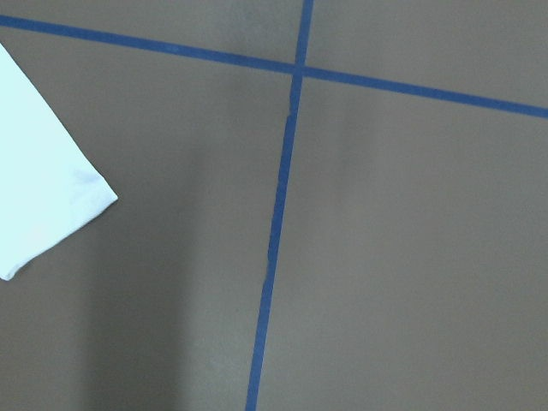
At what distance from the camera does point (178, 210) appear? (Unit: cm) 37 cm
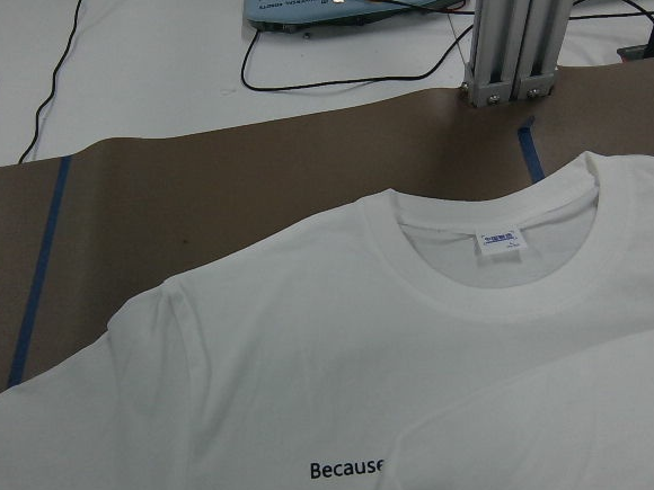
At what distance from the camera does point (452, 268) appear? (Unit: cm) 37 cm
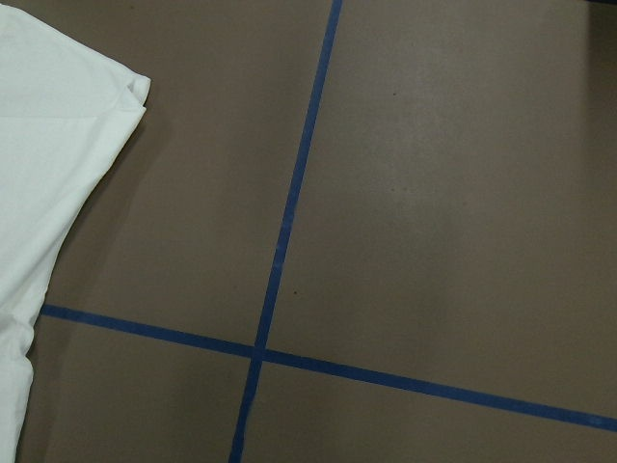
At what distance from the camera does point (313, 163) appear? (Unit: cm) 42 cm
